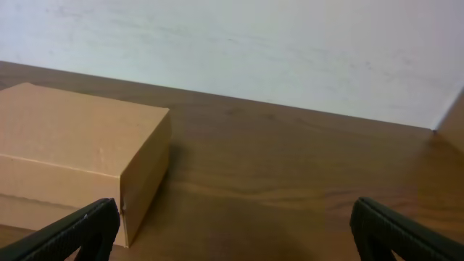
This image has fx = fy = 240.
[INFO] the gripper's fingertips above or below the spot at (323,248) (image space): above
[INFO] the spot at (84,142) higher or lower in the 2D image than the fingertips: higher
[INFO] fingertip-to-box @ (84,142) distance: 18.3 centimeters
